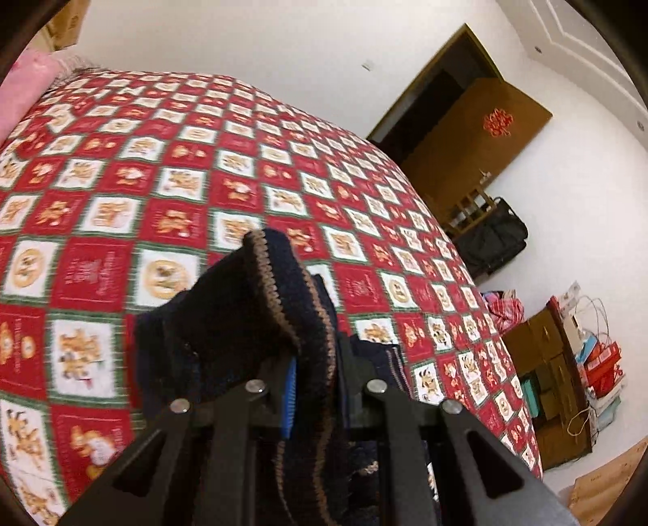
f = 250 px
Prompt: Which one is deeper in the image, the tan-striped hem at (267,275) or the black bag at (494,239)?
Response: The black bag is the more distant one.

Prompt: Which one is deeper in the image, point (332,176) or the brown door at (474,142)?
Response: The brown door at (474,142) is the more distant one.

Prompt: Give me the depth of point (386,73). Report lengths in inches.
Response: 57.5 in from the camera.

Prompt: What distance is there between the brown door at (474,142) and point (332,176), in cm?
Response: 223.7 cm or so.

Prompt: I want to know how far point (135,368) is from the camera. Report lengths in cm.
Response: Close to 16.9 cm.

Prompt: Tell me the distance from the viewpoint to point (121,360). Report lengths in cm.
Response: Approximately 16.6 cm.

